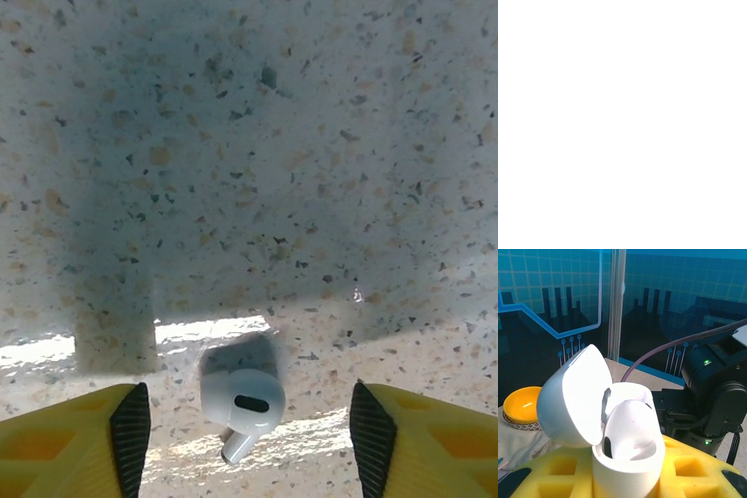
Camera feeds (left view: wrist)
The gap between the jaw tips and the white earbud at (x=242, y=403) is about 0.005 metres.
